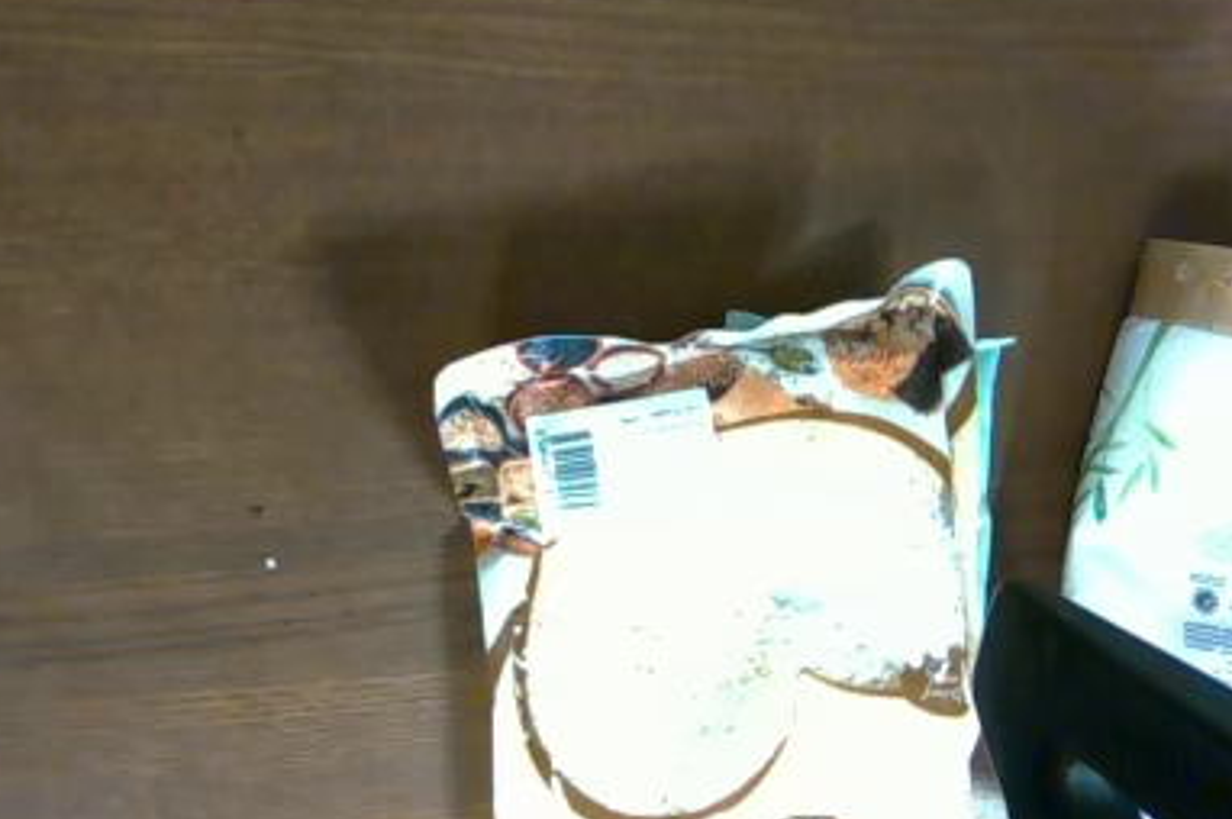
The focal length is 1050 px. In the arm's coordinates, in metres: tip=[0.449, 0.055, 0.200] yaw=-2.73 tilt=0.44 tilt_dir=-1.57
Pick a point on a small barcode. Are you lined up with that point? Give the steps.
Small barcode: pixel (569, 449)
Going straight down, the gripper lands at: (326, 357)
Offset right in the image ≈ 0.062 m
Offset up in the image ≈ -0.021 m
Image right, in the arm's axes = (cos(yaw), sin(yaw)) = (cos(-2.73), sin(-2.73)) = (-0.916, -0.400)
Image up, in the arm's axes = (-sin(yaw), cos(yaw)) = (0.400, -0.916)
Move = offset right × image right + offset up × image up = 0.062 × (-0.916, -0.400) + (-0.021) × (0.400, -0.916) = (-0.065, -0.006) m
New position = tip + move = (0.449, 0.055) + (-0.065, -0.006) = (0.384, 0.049) m
Distance to move = √((-0.065)² + (-0.006)²) = 0.065 m
Lined up (within 0.02 m)? 0.065 ≥ 0.02, so no
